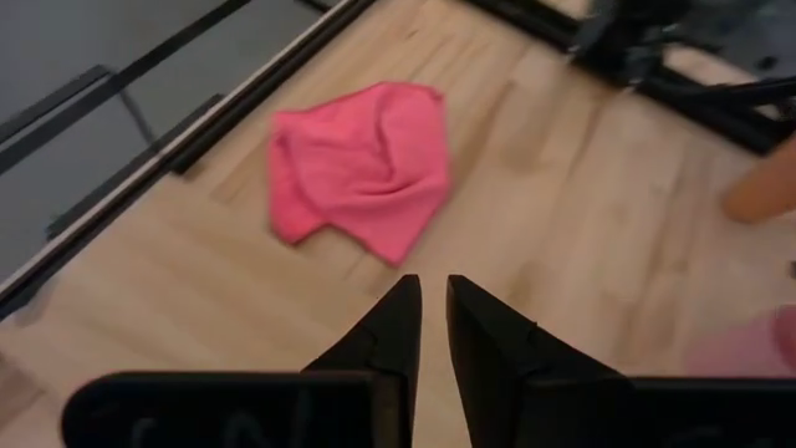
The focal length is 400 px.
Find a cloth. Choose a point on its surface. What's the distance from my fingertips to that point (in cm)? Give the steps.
Where the fingertips would meet: at (438, 298), depth ≈ 11.0 cm
Cloth: at (357, 148), depth ≈ 49.6 cm
Ahead = object depth - fingertip depth = 49.6 - 11.0 = 38.6 cm
Right of the fingertips ≈ -6.3 cm
Down from the fingertips ≈ -11.6 cm
Total distance = sqrt(ahead^2 + right^2 + down^2) = sqrt(38.6^2 + (-6.3)^2 + (-11.6)^2) = 40.8 cm
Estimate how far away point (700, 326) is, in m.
0.475
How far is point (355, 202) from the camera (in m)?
0.448
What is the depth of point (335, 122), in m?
0.513
